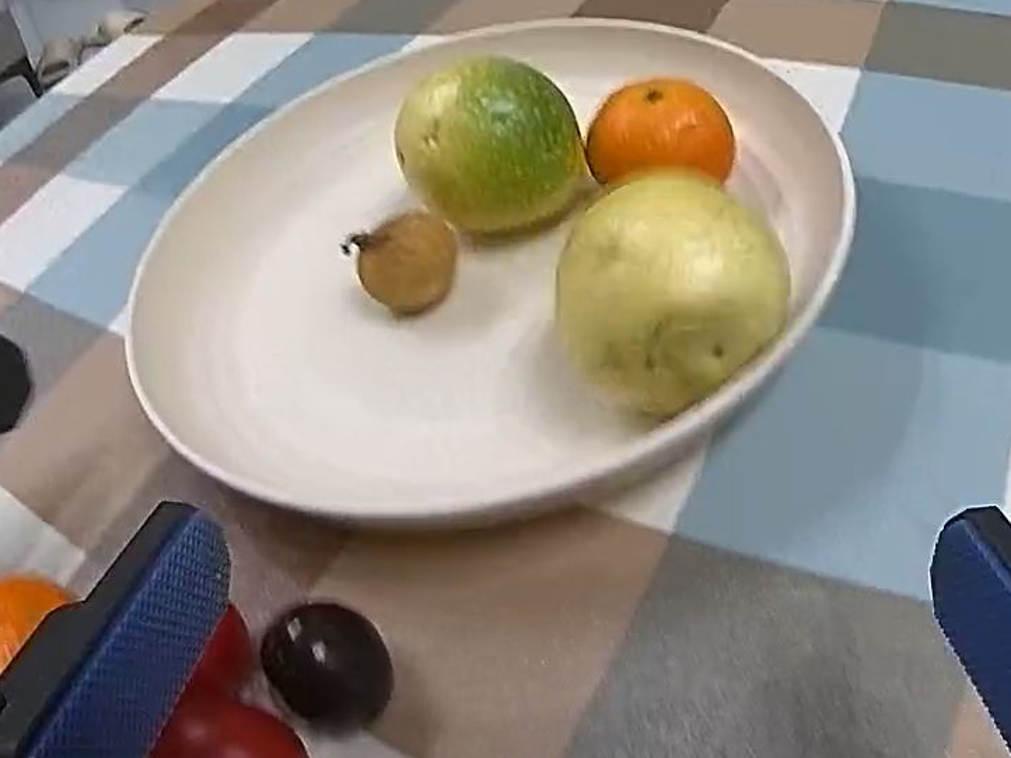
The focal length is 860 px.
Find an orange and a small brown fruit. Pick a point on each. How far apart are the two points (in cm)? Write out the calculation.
Orange: at (661, 123), depth ≈ 22.1 cm
Small brown fruit: at (403, 262), depth ≈ 21.5 cm
Difference in the image plane ≈ 7.5 cm
Depth difference = 22.1 - 21.5 = 0.6 cm
Straight-line distance = sqrt(difference in the image plane^2 + depth difference^2) = sqrt(7.5^2 + 0.6^2) = 7.5 cm
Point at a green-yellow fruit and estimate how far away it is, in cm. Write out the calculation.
Position in the image: (668, 275)
Edges: (582, 374), (746, 209)
Size in pixels = sqrt((746 - 582)^2 + (374 - 209)^2) = 233 px
Real size ≈ 4.7 cm
Distance = focal length * real size / size in pixels = 860 * 4.7 / 233 = 17.3 cm
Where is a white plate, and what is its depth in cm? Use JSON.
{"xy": [263, 363], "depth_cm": 22.4}
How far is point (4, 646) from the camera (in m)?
0.125
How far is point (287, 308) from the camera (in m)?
0.240
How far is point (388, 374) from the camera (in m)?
0.214
